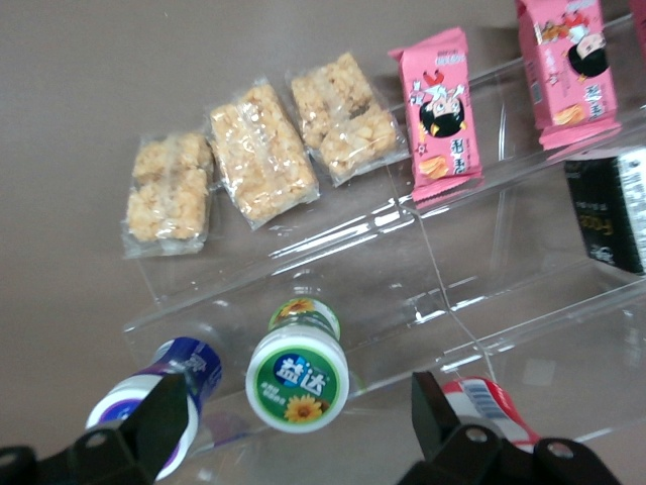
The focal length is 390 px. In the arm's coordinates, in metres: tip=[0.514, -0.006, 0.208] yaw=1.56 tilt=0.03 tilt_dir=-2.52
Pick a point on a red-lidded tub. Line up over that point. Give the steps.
Red-lidded tub: at (485, 404)
Spot straight below the gripper: (311, 332)
Gap right in the picture ≈ 0.088 m
Gap up in the picture ≈ -0.035 m
Picture right, in the arm's axes = (cos(yaw), sin(yaw)) = (cos(1.56), sin(1.56)) = (0.011, 1.000)
Picture up, in the arm's axes = (-sin(yaw), cos(yaw)) = (-1.000, 0.011)
Move = gap right × picture right + gap up × picture up = 0.088 × (0.011, 1.000) + (-0.035) × (-1.000, 0.011) = (0.036, 0.088) m
Target = tip + move = (0.514, -0.006) + (0.036, 0.088) = (0.550, 0.082) m
Length of the move = √(0.036² + 0.088²) = 0.095 m
Lined up already (within 0.02 m)? 0.095 ≥ 0.02, so no
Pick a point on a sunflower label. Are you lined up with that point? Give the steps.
Sunflower label: at (298, 376)
Spot straight below the gripper: (311, 332)
Gap right in the picture ≈ -0.007 m
Gap up in the picture ≈ -0.022 m
Picture right, in the arm's axes = (cos(yaw), sin(yaw)) = (cos(1.56), sin(1.56)) = (0.011, 1.000)
Picture up, in the arm's axes = (-sin(yaw), cos(yaw)) = (-1.000, 0.011)
Move = gap right × picture right + gap up × picture up = -0.007 × (0.011, 1.000) + (-0.022) × (-1.000, 0.011) = (0.022, -0.007) m
Target = tip + move = (0.514, -0.006) + (0.022, -0.007) = (0.536, -0.013) m
Length of the move = √(0.022² + (-0.007)²) = 0.023 m
Lined up (within 0.02 m)? 0.023 ≥ 0.02, so no
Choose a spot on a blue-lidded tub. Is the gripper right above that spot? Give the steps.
Blue-lidded tub: at (186, 360)
Spot straight below the gripper: (311, 332)
Gap right in the picture ≈ -0.087 m
Gap up in the picture ≈ -0.033 m
Picture right, in the arm's axes = (cos(yaw), sin(yaw)) = (cos(1.56), sin(1.56)) = (0.011, 1.000)
Picture up, in the arm's axes = (-sin(yaw), cos(yaw)) = (-1.000, 0.011)
Move = gap right × picture right + gap up × picture up = -0.087 × (0.011, 1.000) + (-0.033) × (-1.000, 0.011) = (0.032, -0.087) m
Target = tip + move = (0.514, -0.006) + (0.032, -0.087) = (0.546, -0.093) m
Length of the move = √(0.032² + (-0.087)²) = 0.093 m
Lined up (within 0.02 m)? 0.093 ≥ 0.02, so no
